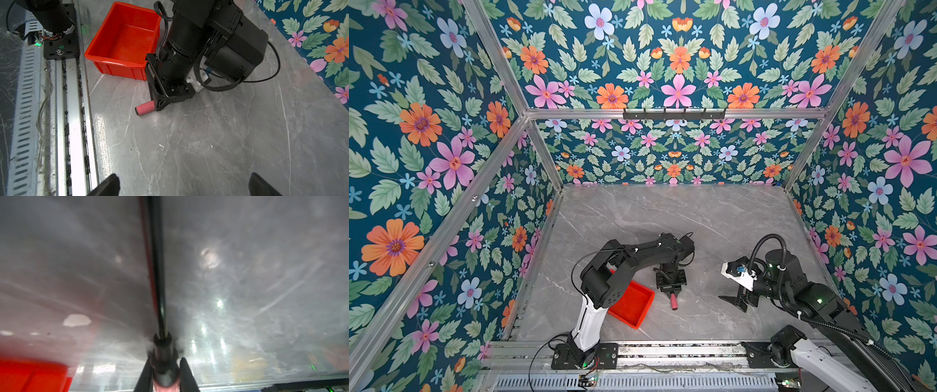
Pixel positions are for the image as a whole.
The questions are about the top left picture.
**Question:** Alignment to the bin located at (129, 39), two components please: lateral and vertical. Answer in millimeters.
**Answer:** left: 151 and up: 84

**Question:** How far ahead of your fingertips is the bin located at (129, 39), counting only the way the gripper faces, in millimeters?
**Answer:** 382

